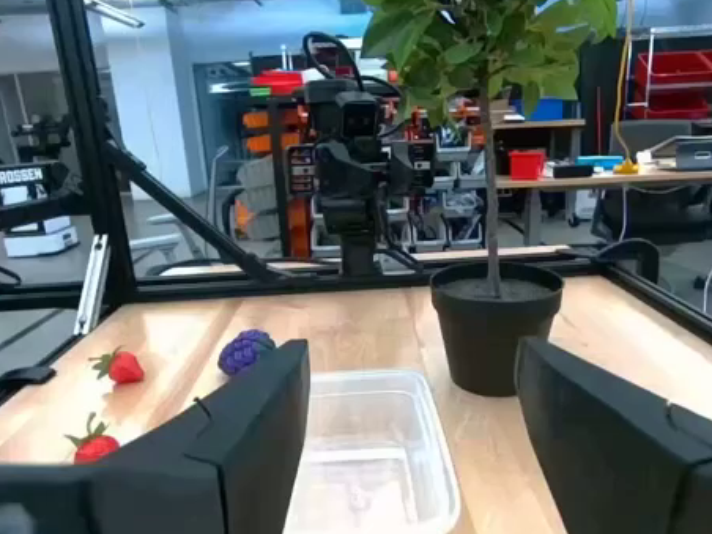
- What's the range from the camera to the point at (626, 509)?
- I'd say 0.067 m.
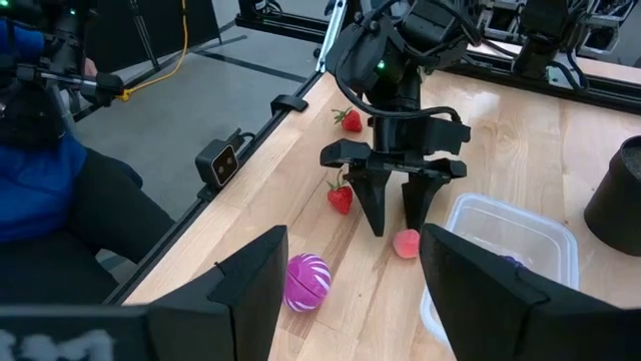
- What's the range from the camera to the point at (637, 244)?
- I'd say 0.355 m.
